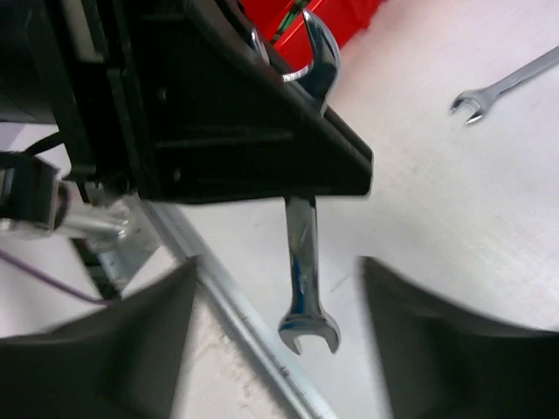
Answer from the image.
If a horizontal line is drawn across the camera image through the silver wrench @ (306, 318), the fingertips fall above it.
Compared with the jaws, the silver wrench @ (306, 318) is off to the right.
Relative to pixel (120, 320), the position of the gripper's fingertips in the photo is higher.
